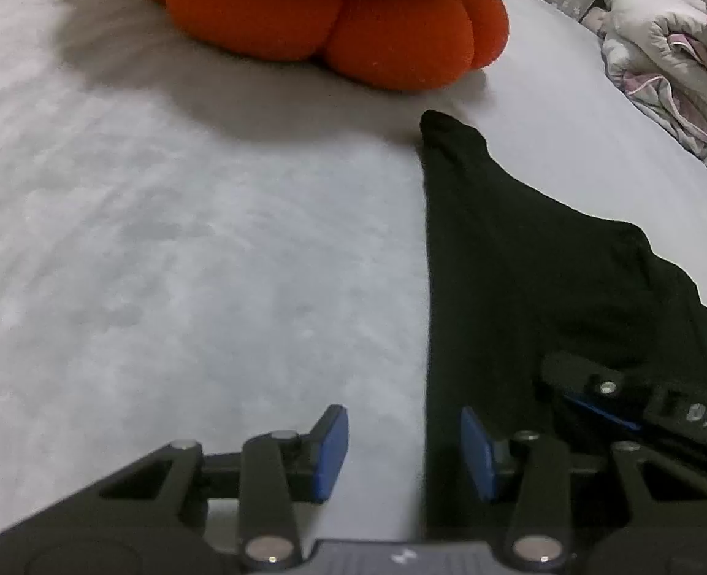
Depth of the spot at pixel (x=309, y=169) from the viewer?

25.9 centimetres.

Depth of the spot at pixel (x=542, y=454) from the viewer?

8.8 centimetres.

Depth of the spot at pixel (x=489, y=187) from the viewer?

29.3 centimetres.

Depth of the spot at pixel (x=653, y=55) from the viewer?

64.7 centimetres.

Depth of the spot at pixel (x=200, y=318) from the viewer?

18.4 centimetres.

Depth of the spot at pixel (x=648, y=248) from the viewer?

33.7 centimetres.

